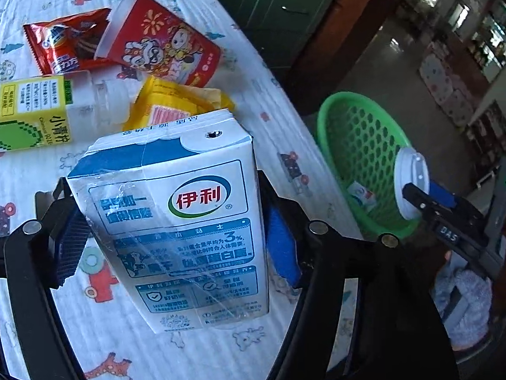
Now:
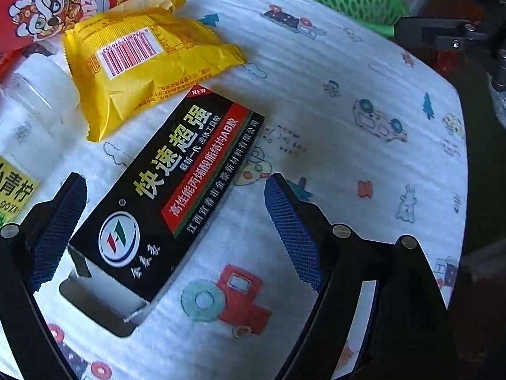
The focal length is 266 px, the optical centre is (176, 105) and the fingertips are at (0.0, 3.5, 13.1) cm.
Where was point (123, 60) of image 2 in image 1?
[162, 120]
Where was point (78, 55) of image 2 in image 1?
[145, 96]
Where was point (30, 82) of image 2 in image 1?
[107, 92]
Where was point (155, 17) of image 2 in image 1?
[200, 110]
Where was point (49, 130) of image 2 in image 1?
[99, 122]
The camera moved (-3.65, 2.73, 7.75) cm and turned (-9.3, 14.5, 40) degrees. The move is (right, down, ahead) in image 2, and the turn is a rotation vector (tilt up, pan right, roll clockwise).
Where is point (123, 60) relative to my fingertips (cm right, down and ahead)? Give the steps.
Match in image 1: (162, 120)
Lens distortion: small
Corrected for the turn = (162, 120) rotated by (9.3, -14.5, -40) degrees = (96, 109)
Shift in y = 109 - 60 = 49 px
Pixels from centre = 109 - 105 = 4 px
Depth = (focal length * move down - pixels from centre * move ahead) / shift = (266 * 2.73 - 4 * 7.75) / 49 = (726.18 - 31) / 49 = 695.18 / 49 = 14.2 cm
Right of the camera = (x - centre x) * depth / focal length = (123 - 176) * 14.2 / 266 = -2.8 cm
Down from the camera = (y - centre y) * depth / focal length = (60 - 105) * 14.2 / 266 = -2.4 cm
Offset = (right, down, depth) - fingertips = (-2.8, -2.4, 14.2) - (0.0, 3.5, 13.1) = (-2.8, -5.9, 1.1) cm
Between the fingers? no
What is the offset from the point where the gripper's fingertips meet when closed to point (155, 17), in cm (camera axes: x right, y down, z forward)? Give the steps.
Match in image 1: (200, 110)
Lens distortion: small
Corrected for the turn = (200, 110) rotated by (9.3, -14.5, -40) degrees = (120, 76)
Shift in y = 76 - 17 = 59 px
Pixels from centre = 76 - 105 = -29 px
Depth = (focal length * move down - pixels from centre * move ahead) / shift = (266 * 2.73 - (-29) * 7.75) / 59 = (726.18 - (-224.75)) / 59 = 950.93 / 59 = 16.1 cm
Right of the camera ≈ -1.3 cm
Down from the camera ≈ -5.6 cm
Offset = (right, down, depth) - fingertips = (-1.3, -5.6, 16.1) - (0.0, 3.5, 13.1) = (-1.3, -9.1, 3.0) cm
Between the fingers? no
